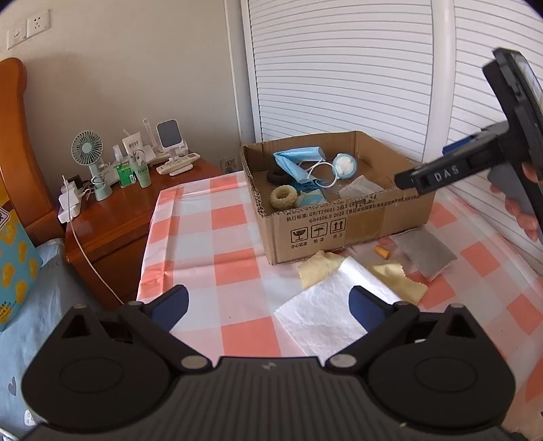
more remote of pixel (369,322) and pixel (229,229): pixel (229,229)
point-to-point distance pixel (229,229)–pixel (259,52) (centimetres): 80.1
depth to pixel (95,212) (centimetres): 58.4
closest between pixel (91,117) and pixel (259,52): pixel (91,117)
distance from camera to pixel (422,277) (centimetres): 27.0
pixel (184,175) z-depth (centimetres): 68.5
